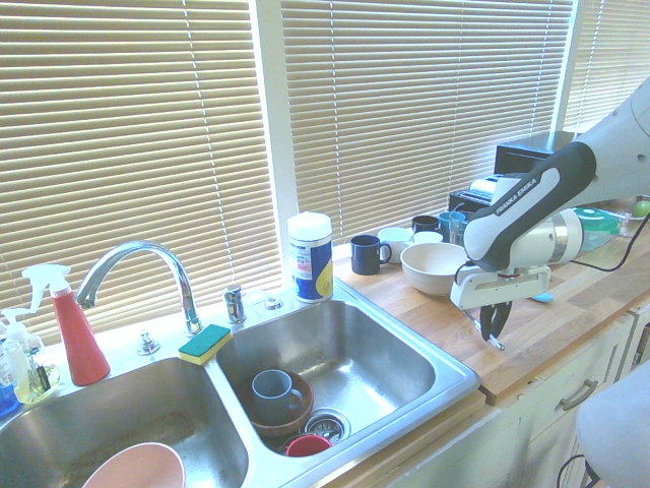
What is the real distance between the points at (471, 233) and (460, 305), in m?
0.193
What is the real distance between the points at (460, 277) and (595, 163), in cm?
34.2
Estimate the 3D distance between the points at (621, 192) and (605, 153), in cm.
5.2
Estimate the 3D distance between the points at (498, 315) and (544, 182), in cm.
40.5
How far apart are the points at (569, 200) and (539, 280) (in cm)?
34.9
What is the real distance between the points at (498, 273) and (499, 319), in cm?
12.8
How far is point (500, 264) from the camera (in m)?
0.603
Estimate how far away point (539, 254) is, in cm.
60.7
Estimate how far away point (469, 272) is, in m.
0.747
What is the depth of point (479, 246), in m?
0.611
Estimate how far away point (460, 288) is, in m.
0.750
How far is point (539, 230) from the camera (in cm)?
60.0
